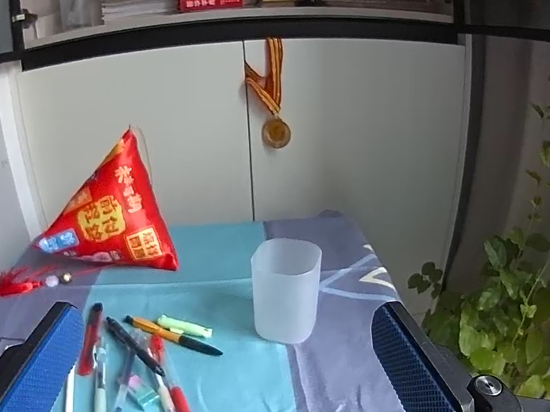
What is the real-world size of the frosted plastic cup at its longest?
11.3 centimeters.
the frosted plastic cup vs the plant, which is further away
The plant.
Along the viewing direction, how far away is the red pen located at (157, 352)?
37.8 centimeters.
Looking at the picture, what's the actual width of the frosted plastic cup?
6.6 centimeters.
